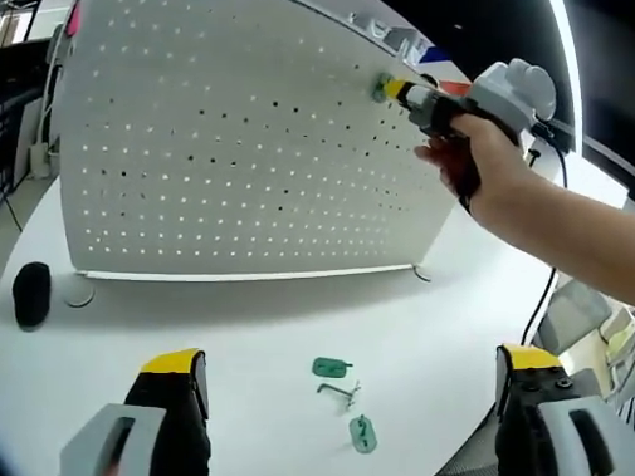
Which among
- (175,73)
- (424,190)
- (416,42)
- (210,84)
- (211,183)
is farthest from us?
(416,42)

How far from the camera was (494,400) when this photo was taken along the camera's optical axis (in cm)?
31.4

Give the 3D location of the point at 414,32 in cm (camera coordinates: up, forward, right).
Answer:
(223.9, 210.2, 97.7)

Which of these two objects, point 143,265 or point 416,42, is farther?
point 416,42

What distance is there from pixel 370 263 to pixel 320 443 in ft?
1.224

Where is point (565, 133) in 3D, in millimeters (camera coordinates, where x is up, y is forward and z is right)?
(1946, 3056, 4584)

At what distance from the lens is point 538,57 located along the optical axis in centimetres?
182.1

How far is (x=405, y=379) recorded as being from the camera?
326 millimetres

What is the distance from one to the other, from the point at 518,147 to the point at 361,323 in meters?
0.335

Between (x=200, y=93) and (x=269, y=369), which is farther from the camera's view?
(x=269, y=369)

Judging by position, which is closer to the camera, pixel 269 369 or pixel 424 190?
pixel 269 369

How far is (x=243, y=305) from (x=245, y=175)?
178mm

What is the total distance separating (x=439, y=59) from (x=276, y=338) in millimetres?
4350

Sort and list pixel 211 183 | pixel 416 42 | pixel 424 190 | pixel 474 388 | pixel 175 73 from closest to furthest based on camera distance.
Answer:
pixel 175 73 < pixel 211 183 < pixel 474 388 < pixel 424 190 < pixel 416 42

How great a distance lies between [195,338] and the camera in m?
0.282

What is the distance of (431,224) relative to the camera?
1.835 feet

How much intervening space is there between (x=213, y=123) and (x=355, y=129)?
18.3cm

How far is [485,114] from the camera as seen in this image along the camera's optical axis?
17.6cm

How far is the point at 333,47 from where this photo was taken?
0.807 feet

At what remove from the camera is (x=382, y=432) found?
246 millimetres

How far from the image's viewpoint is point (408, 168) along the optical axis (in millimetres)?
420

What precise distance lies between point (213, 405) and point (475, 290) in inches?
27.30

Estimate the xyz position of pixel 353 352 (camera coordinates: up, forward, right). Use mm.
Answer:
(-162, 350, 48)
